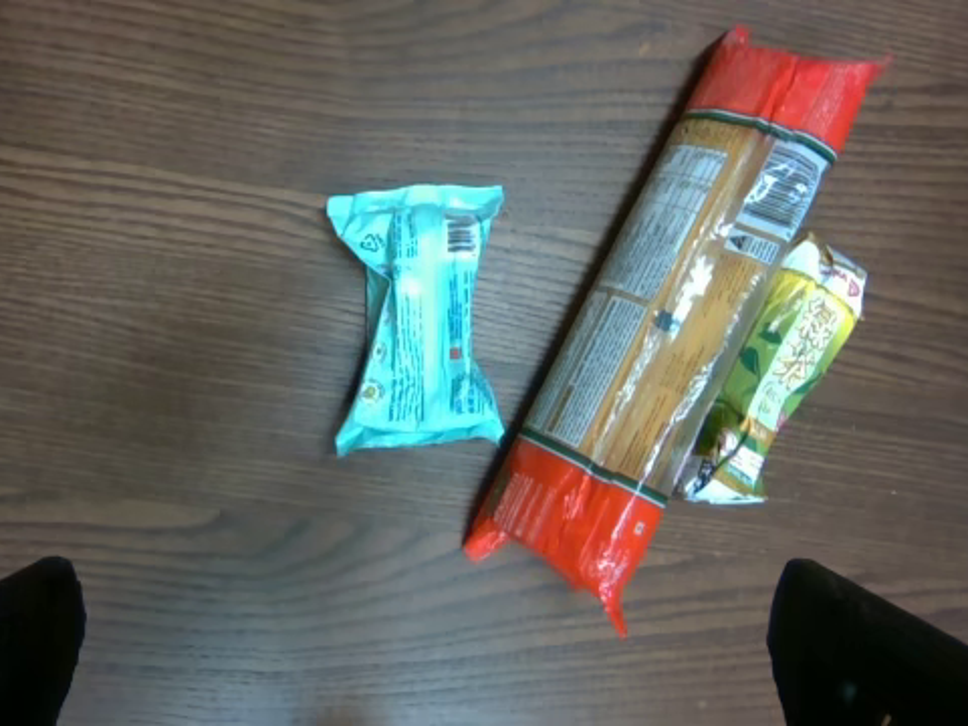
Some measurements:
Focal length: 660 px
<question>The red-ended packet located at (599, 450) is on the left or the right of the end effector?</question>
<answer>right</answer>
<question>Tell me the along-axis distance from the gripper's tips to the teal packet located at (416, 228).</question>
<answer>22.8 centimetres</answer>
<question>In the approach direction, what's the distance between the fingertips and the red-ended packet located at (599, 450)?</question>
<answer>18.1 centimetres</answer>
